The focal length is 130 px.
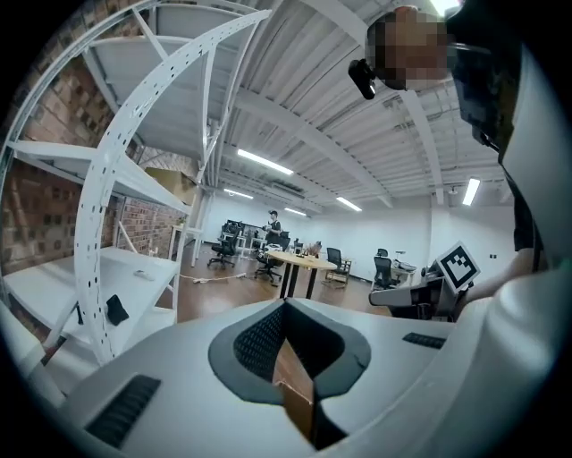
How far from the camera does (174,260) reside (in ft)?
7.647

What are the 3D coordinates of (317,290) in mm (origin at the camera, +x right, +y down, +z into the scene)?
(694, 1381, 2771)

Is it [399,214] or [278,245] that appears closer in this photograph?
[278,245]

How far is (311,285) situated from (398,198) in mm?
4167

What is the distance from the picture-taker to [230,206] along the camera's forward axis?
5.213 meters

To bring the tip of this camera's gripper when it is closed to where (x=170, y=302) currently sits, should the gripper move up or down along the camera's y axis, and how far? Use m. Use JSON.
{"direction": "down", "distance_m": 0.769}

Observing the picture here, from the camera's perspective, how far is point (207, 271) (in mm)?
2450

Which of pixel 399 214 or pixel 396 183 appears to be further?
pixel 399 214

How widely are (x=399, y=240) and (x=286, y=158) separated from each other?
405.7 centimetres

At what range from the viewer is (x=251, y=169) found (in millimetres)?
4051

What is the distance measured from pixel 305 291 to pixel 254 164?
330.3cm

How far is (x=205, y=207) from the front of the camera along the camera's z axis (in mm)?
4904

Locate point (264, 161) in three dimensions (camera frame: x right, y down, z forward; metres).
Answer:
(-0.409, -1.285, 2.479)

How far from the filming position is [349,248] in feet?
15.760

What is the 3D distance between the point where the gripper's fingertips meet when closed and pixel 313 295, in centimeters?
270.5

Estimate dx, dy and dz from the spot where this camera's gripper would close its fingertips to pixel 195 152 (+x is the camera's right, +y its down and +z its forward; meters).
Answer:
(-0.651, -0.584, 0.676)

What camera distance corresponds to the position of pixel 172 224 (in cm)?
224.4

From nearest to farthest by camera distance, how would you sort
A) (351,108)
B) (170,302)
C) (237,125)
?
(170,302) < (351,108) < (237,125)

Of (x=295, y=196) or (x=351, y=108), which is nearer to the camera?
(x=351, y=108)

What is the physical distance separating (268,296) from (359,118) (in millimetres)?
3204

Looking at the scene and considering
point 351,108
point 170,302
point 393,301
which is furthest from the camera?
point 351,108

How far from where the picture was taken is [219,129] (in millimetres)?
986

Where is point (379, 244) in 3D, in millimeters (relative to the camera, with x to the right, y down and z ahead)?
(3066, 573, 3929)

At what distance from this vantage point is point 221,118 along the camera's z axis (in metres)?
0.912

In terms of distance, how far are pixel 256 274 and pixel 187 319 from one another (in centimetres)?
195.5

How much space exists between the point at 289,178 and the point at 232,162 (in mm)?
1809

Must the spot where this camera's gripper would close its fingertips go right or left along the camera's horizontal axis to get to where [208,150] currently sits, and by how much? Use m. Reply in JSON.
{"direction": "left", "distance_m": 0.658}
